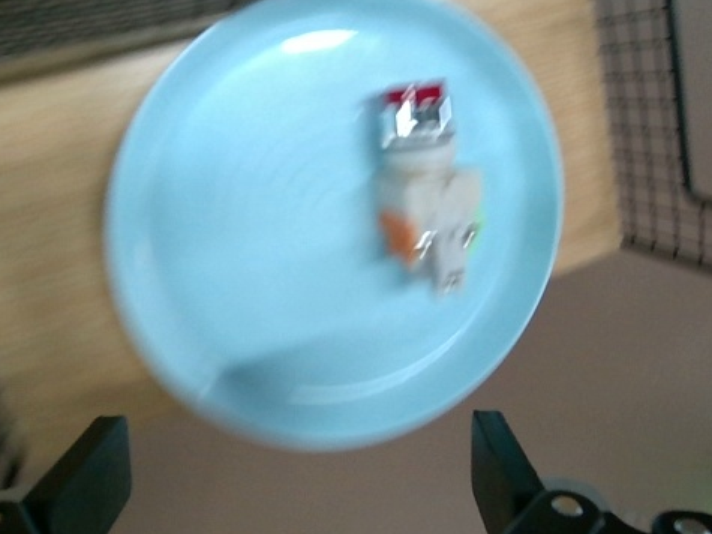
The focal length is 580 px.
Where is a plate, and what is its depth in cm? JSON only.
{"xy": [267, 305], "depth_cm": 24.0}
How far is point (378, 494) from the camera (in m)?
0.476
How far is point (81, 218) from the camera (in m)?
0.217
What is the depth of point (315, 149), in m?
0.234
